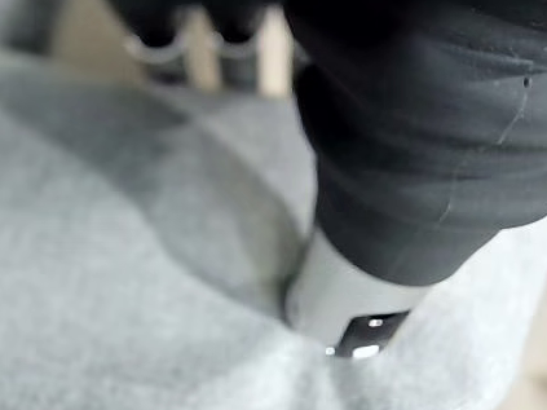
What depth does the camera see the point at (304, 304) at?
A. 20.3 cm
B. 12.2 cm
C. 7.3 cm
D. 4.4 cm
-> B. 12.2 cm
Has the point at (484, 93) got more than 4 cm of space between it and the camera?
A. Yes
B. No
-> A. Yes
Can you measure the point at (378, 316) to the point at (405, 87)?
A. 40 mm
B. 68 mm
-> B. 68 mm
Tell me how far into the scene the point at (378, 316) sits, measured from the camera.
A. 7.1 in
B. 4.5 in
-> B. 4.5 in
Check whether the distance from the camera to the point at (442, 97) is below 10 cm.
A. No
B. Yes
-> B. Yes
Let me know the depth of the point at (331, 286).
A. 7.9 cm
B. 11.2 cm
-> B. 11.2 cm
